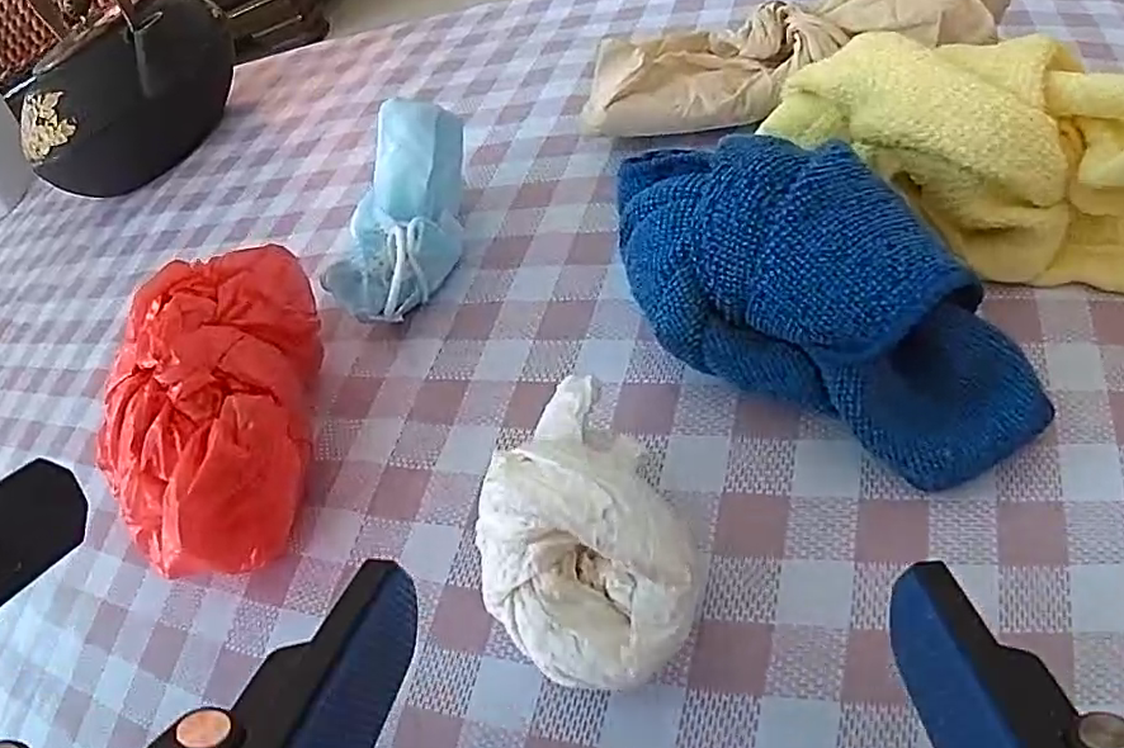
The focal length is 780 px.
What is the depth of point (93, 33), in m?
0.311
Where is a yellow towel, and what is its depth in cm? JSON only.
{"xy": [1024, 152], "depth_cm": 15.5}
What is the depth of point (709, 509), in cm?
16.2
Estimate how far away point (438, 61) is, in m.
0.362
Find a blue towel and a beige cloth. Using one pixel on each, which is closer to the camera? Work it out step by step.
Blue towel: pixel (808, 279), depth ≈ 14.7 cm
Beige cloth: pixel (770, 51), depth ≈ 23.8 cm
Depths: 14.7 < 23.8
Closer to the camera: blue towel
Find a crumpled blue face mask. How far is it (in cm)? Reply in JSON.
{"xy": [405, 216], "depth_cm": 21.9}
